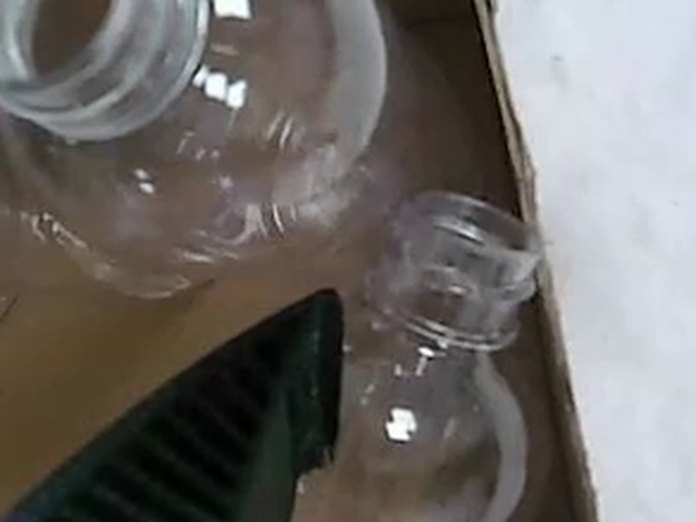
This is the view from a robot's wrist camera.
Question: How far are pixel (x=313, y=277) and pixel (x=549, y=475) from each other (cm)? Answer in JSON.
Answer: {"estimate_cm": 5.3}

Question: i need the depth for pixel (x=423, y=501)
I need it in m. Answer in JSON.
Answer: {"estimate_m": 0.179}

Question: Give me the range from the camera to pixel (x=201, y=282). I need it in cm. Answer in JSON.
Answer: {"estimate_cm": 19.5}

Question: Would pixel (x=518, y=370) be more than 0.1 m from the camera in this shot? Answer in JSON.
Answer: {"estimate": true}

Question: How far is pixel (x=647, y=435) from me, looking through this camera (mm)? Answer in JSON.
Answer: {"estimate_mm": 176}

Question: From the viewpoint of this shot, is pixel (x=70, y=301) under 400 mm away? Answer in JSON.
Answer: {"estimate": true}

